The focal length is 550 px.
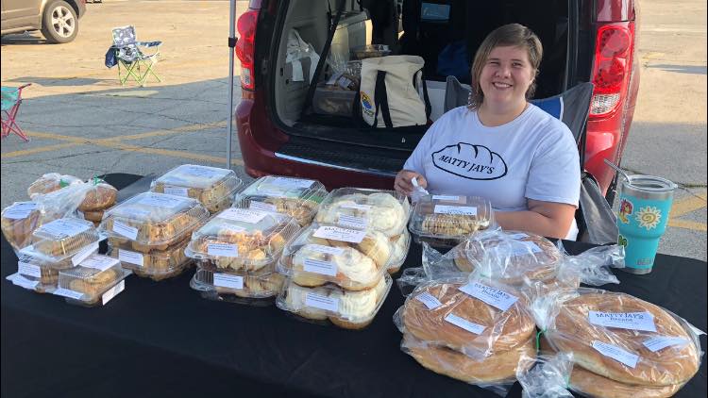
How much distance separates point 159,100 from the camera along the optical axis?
731 centimetres

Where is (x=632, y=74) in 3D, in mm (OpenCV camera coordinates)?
(1326, -595, 2602)

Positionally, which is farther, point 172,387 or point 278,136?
point 278,136

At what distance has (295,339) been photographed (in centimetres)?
121

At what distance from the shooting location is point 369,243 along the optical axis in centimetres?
131

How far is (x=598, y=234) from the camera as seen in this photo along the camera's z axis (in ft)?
6.42

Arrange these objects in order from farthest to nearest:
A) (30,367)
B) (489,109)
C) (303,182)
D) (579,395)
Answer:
(489,109) → (303,182) → (30,367) → (579,395)

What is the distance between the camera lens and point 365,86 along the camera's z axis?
10.8 feet

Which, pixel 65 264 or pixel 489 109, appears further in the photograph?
pixel 489 109

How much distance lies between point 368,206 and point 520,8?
95.5 inches

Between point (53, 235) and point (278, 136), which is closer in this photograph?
point (53, 235)

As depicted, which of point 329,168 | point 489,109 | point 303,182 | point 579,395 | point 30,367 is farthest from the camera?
point 329,168

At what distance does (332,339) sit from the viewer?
1.21m

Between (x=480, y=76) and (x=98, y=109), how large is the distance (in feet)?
19.5

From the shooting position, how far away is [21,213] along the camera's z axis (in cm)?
156

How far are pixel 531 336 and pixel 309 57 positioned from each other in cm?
298

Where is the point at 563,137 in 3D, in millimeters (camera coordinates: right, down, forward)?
(760, -225, 1988)

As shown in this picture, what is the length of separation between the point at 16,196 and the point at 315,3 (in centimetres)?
246

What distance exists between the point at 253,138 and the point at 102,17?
110cm

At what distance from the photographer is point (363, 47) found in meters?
4.51

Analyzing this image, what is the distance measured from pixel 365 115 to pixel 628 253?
2.11 metres

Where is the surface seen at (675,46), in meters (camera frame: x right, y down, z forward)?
(6.81, -3.23, 11.59)

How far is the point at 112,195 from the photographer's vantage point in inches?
69.3
